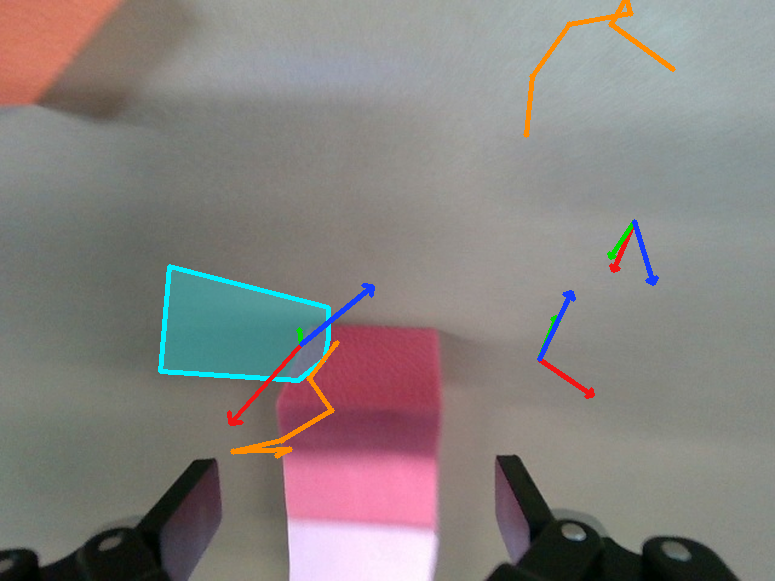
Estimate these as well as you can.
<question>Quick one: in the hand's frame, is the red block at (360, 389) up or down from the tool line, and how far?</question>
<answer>2.5 cm up.</answer>
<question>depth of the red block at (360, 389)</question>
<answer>16.6 cm.</answer>
